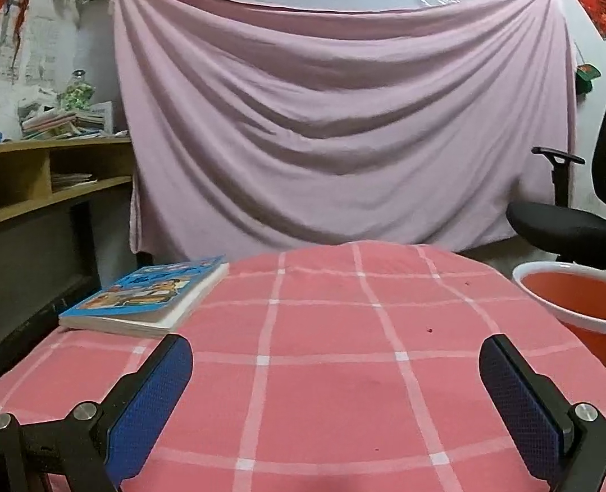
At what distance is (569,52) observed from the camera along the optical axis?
1.000 m

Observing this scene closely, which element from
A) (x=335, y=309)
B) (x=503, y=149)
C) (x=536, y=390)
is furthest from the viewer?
(x=503, y=149)

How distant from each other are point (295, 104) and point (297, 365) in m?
1.034

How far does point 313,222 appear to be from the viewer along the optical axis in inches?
46.79

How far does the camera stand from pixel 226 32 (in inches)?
40.14

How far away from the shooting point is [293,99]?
111.0 cm

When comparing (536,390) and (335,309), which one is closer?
(536,390)

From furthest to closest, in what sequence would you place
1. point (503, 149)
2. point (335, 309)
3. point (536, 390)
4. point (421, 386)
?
point (503, 149) > point (335, 309) > point (421, 386) > point (536, 390)

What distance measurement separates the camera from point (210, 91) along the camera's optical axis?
1.078m

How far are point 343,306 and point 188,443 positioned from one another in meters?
0.215

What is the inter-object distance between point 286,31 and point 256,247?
775 mm

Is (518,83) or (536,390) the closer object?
(536,390)

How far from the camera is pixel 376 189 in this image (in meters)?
1.194

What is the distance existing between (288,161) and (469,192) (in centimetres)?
67.7

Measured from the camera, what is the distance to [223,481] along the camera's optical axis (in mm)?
150

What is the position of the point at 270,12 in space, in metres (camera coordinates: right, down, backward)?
(-0.129, -0.816, -1.004)

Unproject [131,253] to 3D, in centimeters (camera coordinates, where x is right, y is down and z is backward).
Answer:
(-70.9, 3.2, -129.7)

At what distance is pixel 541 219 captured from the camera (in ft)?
2.667

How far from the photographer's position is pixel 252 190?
1.148 m

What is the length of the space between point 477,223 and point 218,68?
1.121m

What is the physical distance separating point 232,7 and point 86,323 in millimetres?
1157

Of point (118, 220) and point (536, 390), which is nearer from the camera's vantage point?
point (536, 390)

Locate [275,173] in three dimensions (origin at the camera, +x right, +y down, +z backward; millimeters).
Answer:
(-96, -247, -1162)
